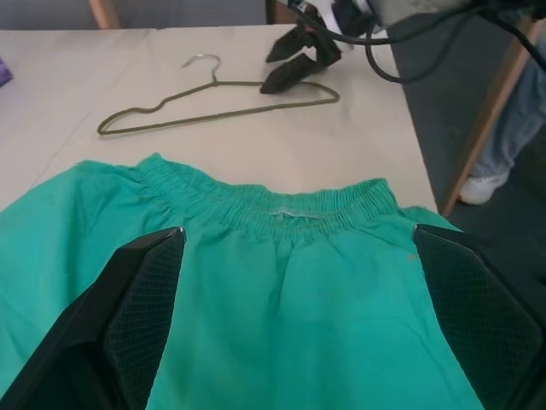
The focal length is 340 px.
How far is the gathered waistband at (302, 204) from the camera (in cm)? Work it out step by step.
Actual size ≈ 18.5 cm
Opposite edges: (154, 188), (389, 214)
Apparent size = √((389 - 154)² + (214 - 188)²) = 236 px
Depth = focal length × actual size / apparent size = 340 × 18.5 / 236 = 26.7 cm
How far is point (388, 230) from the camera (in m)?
0.229
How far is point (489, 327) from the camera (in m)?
0.070
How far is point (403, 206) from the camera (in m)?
0.280
